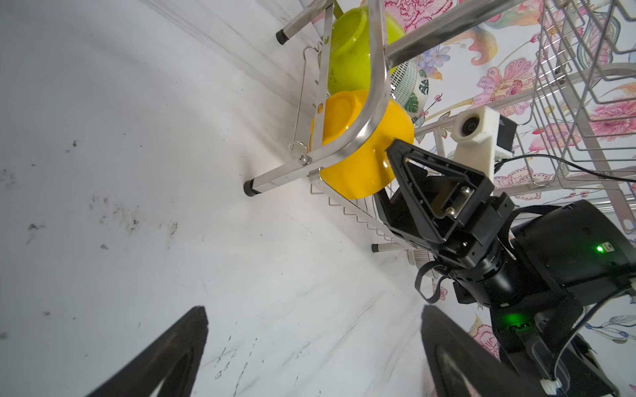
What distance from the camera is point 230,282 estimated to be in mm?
201

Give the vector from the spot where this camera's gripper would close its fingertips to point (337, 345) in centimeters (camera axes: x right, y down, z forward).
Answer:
(3.1, 14.4, 21.2)

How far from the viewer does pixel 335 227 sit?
356 millimetres

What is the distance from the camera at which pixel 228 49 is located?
248 mm

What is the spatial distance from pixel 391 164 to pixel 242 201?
0.15 meters

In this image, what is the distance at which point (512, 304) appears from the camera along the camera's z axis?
220 mm

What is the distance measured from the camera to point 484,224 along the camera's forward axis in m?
0.17

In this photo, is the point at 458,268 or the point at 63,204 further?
the point at 458,268

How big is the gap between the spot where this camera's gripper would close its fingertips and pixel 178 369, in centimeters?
5.0

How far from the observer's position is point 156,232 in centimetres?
16.4

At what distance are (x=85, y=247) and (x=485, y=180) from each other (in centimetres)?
28.0

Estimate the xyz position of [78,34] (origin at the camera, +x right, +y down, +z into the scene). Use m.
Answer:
(-0.158, -0.099, 0.148)

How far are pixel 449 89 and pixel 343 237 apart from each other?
0.44m

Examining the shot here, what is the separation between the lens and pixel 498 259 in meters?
0.21

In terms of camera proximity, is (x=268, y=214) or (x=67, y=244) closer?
(x=67, y=244)

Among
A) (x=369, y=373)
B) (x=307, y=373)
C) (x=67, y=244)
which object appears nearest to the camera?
(x=67, y=244)

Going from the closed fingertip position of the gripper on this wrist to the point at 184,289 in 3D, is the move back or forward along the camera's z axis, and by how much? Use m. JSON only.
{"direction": "forward", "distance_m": 0.077}

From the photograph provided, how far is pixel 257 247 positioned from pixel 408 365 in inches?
18.93

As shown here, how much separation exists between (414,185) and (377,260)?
1.056ft

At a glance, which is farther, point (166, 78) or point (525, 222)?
point (525, 222)

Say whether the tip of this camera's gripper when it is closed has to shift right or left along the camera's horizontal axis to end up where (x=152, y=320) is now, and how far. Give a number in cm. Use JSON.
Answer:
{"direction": "left", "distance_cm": 11.0}

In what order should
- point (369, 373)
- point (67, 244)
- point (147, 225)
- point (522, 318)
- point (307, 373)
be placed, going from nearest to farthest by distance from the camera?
point (67, 244) < point (147, 225) < point (522, 318) < point (307, 373) < point (369, 373)

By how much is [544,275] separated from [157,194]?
1.078 ft

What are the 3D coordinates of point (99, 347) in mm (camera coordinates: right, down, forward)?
(-126, 84, 130)

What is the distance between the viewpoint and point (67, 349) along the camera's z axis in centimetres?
12.1

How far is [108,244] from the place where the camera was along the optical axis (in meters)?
0.14

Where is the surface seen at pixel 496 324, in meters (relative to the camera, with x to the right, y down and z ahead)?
(0.181, 0.123, 0.222)
